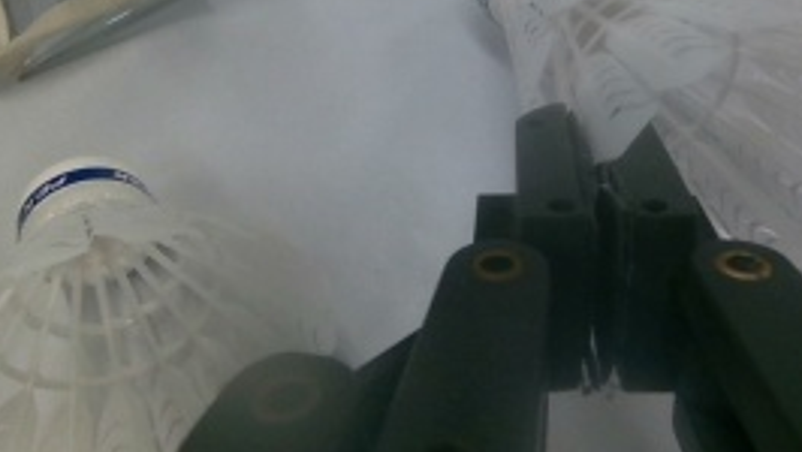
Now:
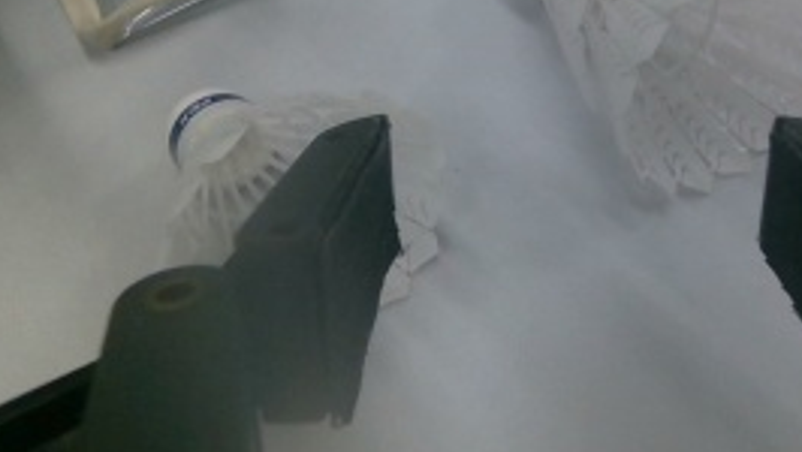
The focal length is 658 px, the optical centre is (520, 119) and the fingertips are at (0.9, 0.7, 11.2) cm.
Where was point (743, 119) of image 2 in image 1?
[755, 222]
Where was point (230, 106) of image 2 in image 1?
[92, 190]
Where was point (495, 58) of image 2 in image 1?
[448, 110]
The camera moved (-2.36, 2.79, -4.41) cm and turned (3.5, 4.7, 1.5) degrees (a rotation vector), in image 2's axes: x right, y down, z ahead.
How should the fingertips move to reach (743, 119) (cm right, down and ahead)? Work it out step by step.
In image 1: (755, 222)
Lens distortion: small
With the camera's turn undone = (755, 222) rotated by (-3.5, -4.7, -1.5) degrees = (701, 255)
Shift in y = 255 - 119 = 136 px
Pixels from centre = 255 - 119 = 136 px
Depth = (focal length * move down - pixels from centre * move ahead) / shift = (658 * 2.79 - 136 * (-4.41)) / 136 = (1835.82 - (-599.76)) / 136 = 2435.58 / 136 = 17.9 cm
Right of the camera = (x - centre x) * depth / focal length = (743 - 520) * 17.9 / 658 = 6.1 cm
Down from the camera = (y - centre y) * depth / focal length = (119 - 119) * 17.9 / 658 = 0.0 cm
Offset = (right, down, depth) - fingertips = (6.1, 0.0, 17.9) - (0.9, 0.7, 11.2) = (5.2, -0.7, 6.7) cm
Between the fingers? no
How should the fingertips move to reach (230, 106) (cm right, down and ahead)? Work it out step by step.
In image 1: (92, 190)
Lens distortion: small
With the camera's turn undone = (92, 190) rotated by (-3.5, -4.7, -1.5) degrees = (9, 249)
Shift in x = 9 - 230 = -221 px
Pixels from centre = 9 - 520 = -511 px
Depth = (focal length * move right - pixels from centre * move ahead) / shift = (658 * (-2.36) - (-511) * (-4.41)) / (-221) = (-1552.88 - 2253.51) / (-221) = -3806.39 / (-221) = 17.2 cm
Right of the camera = (x - centre x) * depth / focal length = (230 - 520) * 17.2 / 658 = -7.6 cm
Down from the camera = (y - centre y) * depth / focal length = (106 - 119) * 17.2 / 658 = -0.3 cm
Offset = (right, down, depth) - fingertips = (-7.6, -0.3, 17.2) - (0.9, 0.7, 11.2) = (-8.5, -1.0, 6.0) cm
Between the fingers? no
